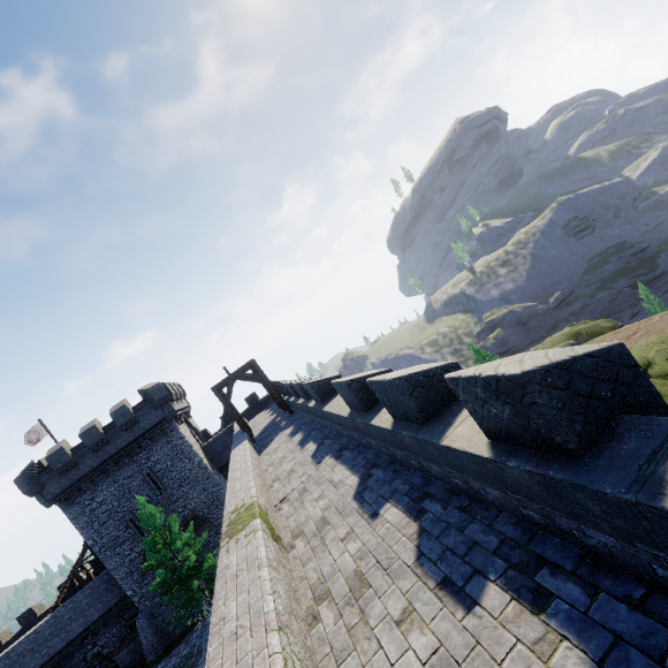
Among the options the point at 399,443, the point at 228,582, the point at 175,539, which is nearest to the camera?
the point at 228,582

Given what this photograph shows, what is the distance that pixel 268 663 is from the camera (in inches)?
147

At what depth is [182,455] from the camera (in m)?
30.8

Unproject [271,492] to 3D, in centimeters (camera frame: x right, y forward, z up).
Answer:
(-207, 1221, -526)

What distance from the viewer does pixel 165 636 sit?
2841 cm

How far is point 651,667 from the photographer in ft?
8.79

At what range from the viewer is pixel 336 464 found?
1059 centimetres

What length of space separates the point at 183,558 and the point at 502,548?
80.1 feet

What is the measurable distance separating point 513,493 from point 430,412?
2103mm

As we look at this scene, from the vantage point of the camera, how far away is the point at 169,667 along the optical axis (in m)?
25.2

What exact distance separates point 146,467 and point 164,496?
2.80 metres

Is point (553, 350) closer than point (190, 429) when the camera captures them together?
Yes

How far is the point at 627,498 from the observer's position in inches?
109

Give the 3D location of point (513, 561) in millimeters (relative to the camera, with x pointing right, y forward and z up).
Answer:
(2054, 4205, -2618)

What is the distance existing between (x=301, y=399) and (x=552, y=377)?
52.8 ft

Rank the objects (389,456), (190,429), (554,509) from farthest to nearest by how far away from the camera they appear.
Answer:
1. (190,429)
2. (389,456)
3. (554,509)

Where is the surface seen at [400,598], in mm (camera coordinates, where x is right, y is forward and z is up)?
(864, 4794, -3451)

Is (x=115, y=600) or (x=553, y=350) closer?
(x=553, y=350)

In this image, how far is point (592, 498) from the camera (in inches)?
122

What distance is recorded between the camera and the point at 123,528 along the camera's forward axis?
2910 centimetres

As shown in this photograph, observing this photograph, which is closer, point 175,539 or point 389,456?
point 389,456

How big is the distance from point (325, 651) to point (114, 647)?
38.5 meters

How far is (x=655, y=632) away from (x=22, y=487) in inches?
1437
